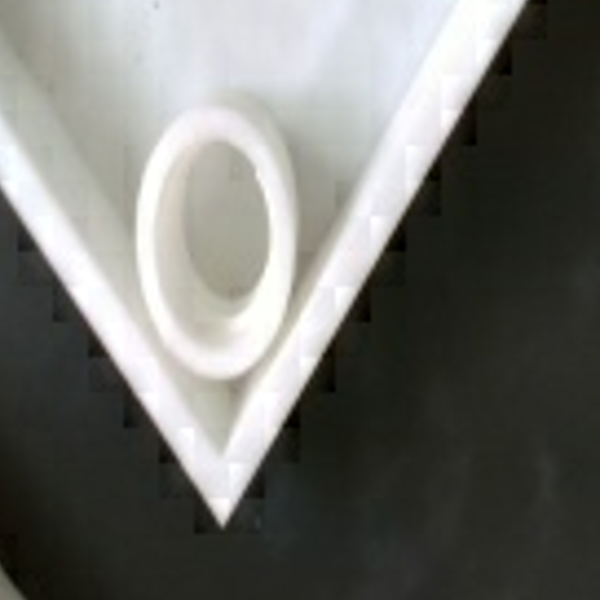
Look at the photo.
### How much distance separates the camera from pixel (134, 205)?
169mm

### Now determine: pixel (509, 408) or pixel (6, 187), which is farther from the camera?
pixel (509, 408)

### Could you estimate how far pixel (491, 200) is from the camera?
171mm

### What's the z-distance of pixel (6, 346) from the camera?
177mm

